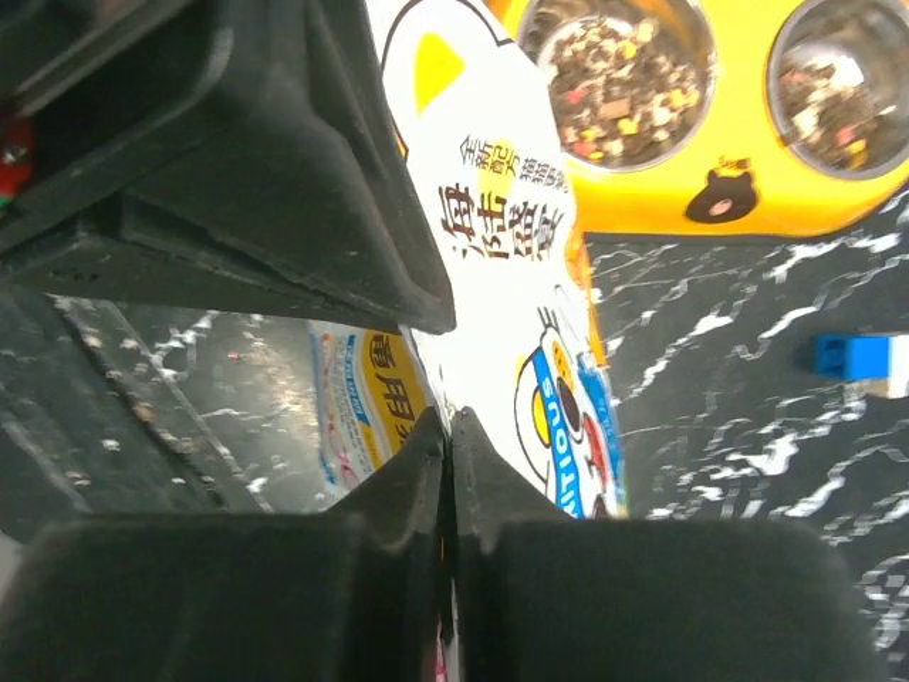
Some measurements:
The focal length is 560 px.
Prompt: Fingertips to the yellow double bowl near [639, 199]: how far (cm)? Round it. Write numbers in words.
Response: Twenty-nine centimetres.

